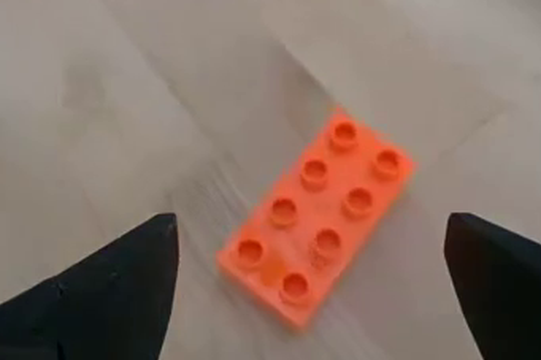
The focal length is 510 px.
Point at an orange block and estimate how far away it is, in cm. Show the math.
Position in the image: (286, 256)
Edge pixels: (256, 296), (378, 137)
Span in the image = √((378 − 256)² + (296 − 137)²) = 200 px
Physical span ≈ 6.2 cm
Distance = focal length × physical span / span in the image = 510 × 6.2 / 200 = 15.8 cm
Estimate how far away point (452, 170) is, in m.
0.178
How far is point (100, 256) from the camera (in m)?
0.082
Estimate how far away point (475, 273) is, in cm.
9.3
